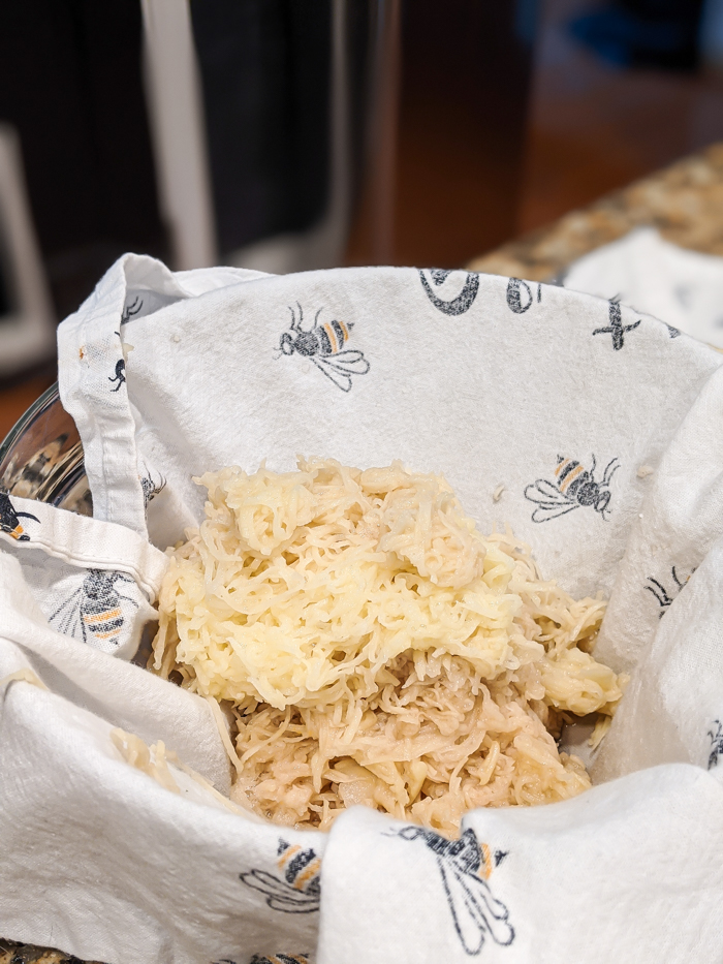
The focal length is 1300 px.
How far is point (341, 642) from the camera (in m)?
0.395
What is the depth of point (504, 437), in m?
0.459
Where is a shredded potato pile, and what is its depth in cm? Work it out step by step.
Pixel: (376, 646)
Opposite edges: (169, 551), (583, 766)
Apparent size = sqrt((583 - 169)**2 + (766 - 551)**2) = 466 px
Real size ~ 14.5 cm
Depth = focal length * real size / apparent size = 1300 * 14.5 / 466 = 40.5 cm
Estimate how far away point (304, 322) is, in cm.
45.7
